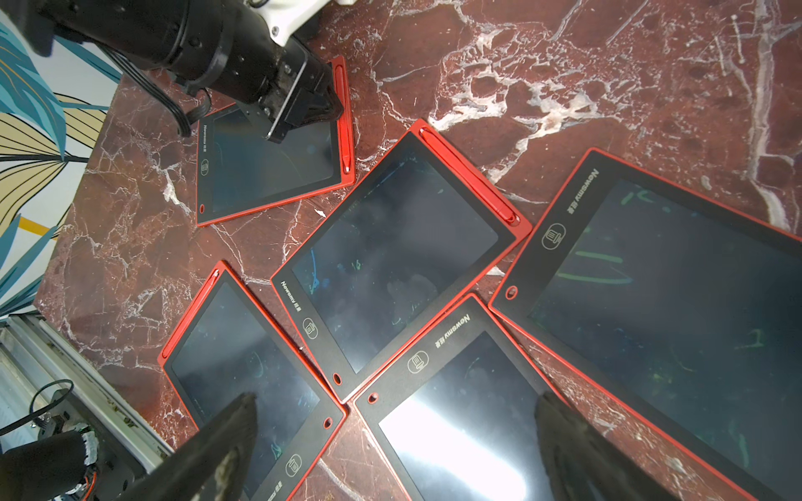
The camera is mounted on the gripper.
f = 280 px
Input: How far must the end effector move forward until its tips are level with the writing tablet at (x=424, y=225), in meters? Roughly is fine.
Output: 0.18 m
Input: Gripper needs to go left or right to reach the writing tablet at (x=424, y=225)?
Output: Right
